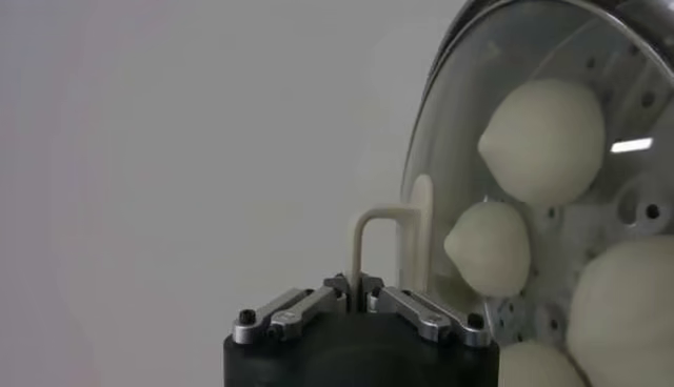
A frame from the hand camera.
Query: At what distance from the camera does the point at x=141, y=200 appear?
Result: ~49.5cm.
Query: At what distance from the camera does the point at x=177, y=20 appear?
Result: ~47.4cm.
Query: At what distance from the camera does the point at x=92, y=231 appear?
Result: ~50.1cm.
